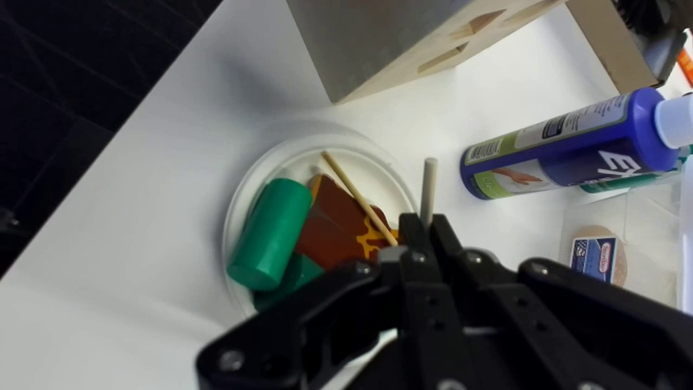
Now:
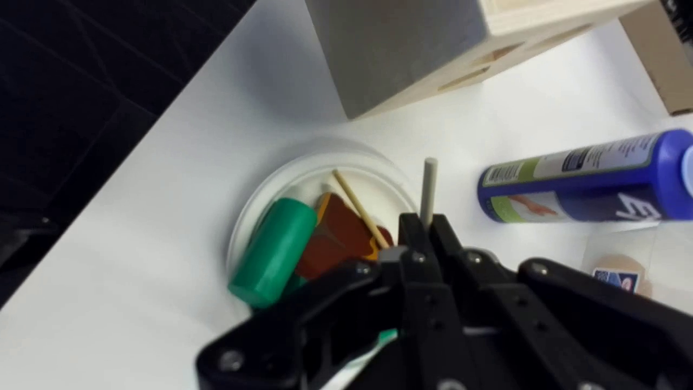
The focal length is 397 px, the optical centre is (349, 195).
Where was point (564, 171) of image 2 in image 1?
[545, 138]
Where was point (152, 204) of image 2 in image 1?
[139, 192]
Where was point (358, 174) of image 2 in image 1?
[347, 154]
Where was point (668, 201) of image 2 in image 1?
[646, 153]
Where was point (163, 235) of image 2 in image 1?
[152, 224]
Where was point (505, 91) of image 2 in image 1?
[476, 75]
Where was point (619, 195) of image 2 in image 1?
[600, 152]
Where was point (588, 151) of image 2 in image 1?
[565, 118]
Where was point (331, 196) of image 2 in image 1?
[322, 177]
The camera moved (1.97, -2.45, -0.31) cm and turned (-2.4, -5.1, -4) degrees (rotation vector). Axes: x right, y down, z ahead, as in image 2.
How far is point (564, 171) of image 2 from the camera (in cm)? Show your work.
In image 1: (545, 138)
Lens distortion: small
Corrected for the turn = (545, 138) rotated by (2.4, 5.1, 4) degrees = (597, 134)
Disparity in y = 134 − 171 = -37 px
Pixels from centre = 134 − 195 = -61 px
Depth = (focal length × move down − pixels from centre × move ahead) / disparity = (397 × (-2.45) − (-61) × (-0.31)) / (-37) = (-972.65 − 18.91) / (-37) = -991.56 / (-37) = 26.8 cm
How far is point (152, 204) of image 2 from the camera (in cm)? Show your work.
In image 1: (139, 192)
Lens distortion: small
Corrected for the turn = (139, 192) rotated by (2.4, 5.1, 4) degrees = (183, 163)
Disparity in y = 163 − 204 = -41 px
Pixels from centre = 163 − 195 = -32 px
Depth = (focal length × move down − pixels from centre × move ahead) / disparity = (397 × (-2.45) − (-32) × (-0.31)) / (-41) = (-972.65 − 9.92) / (-41) = -982.57 / (-41) = 24.0 cm
